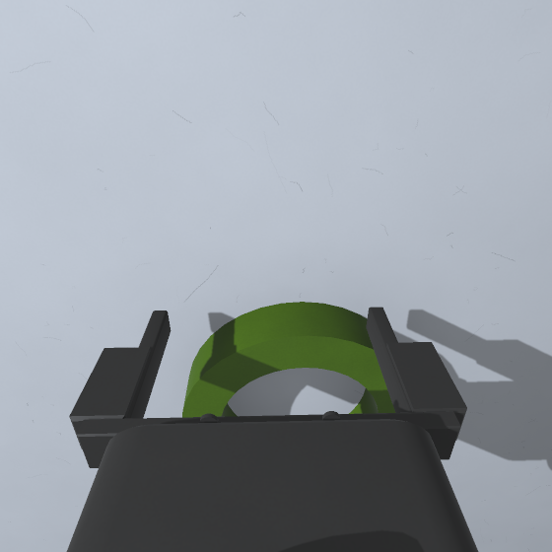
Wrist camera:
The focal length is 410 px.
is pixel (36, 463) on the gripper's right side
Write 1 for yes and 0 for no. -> 0
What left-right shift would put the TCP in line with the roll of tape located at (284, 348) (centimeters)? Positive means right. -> +0.6
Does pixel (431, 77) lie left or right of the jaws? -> right
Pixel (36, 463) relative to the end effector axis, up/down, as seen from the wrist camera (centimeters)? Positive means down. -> +11.4
